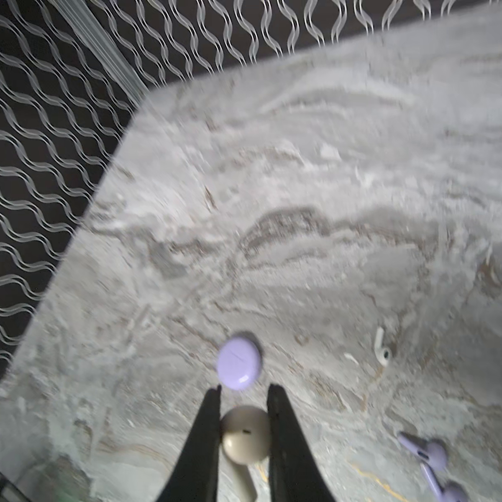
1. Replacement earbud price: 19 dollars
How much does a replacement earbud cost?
A replacement earbud costs 19 dollars.
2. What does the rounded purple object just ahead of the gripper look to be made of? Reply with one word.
Plastic
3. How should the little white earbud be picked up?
Grip it gently by the stem, without squeezing hard.
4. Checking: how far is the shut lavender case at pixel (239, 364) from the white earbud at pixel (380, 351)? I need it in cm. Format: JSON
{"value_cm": 13.8}
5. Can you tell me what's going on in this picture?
A dark gripper hovers over a grey marble-patterned surface with a few small purple and white items scattered on it, next to a dark area with wavy pale lines.
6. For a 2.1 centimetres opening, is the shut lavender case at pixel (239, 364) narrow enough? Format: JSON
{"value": false}
